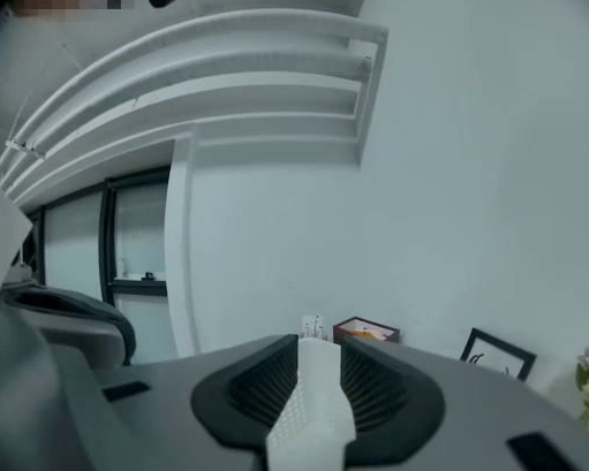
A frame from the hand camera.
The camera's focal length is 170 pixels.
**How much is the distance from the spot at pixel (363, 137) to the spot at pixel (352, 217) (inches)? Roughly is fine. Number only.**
16

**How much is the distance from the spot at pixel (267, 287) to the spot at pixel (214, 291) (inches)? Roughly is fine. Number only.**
10

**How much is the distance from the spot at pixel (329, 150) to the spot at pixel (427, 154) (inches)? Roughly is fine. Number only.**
22

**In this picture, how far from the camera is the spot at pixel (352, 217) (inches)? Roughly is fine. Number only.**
32

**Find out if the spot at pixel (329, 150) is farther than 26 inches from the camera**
yes

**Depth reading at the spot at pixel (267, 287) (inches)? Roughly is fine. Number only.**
31

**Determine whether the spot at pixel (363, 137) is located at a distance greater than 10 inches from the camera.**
yes

